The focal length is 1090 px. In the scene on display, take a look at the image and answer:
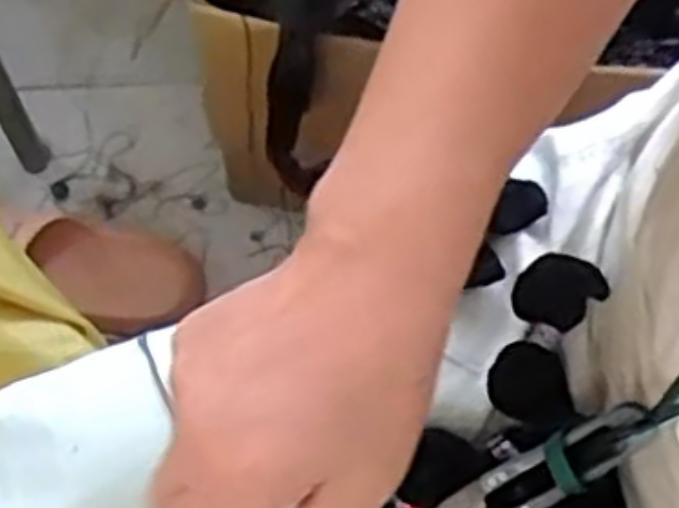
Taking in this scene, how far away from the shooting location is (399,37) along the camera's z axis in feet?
1.22

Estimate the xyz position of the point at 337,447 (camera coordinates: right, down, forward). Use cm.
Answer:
(-0.1, 5.9, 32.9)

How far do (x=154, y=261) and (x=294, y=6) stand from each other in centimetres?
33.3

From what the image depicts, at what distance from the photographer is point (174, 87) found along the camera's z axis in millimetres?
1057

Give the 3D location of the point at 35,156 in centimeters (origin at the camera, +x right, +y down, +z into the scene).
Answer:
(-28.8, -9.2, 102.9)

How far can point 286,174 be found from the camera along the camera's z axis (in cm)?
73.8

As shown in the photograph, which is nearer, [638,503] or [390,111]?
[390,111]

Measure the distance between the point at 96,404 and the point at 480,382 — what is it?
0.16m

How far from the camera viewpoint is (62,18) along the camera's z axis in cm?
111.7

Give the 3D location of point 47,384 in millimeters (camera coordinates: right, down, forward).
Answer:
(-127, 57, 470)

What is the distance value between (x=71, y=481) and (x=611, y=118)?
285 mm

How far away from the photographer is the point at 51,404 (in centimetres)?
45.3

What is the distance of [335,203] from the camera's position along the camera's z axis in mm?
349

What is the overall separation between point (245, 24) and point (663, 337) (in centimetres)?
46.9

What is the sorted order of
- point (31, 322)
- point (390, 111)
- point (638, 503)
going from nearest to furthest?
point (390, 111) < point (638, 503) < point (31, 322)

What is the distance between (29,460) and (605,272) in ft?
0.83

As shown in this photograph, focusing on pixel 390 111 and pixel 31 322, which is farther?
pixel 31 322

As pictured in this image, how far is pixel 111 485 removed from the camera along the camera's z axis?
43.3cm

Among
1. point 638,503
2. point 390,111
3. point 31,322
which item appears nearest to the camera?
point 390,111

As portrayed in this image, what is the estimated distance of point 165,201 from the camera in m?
1.01

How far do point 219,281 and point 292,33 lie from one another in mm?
301

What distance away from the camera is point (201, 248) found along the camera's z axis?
38.73 inches
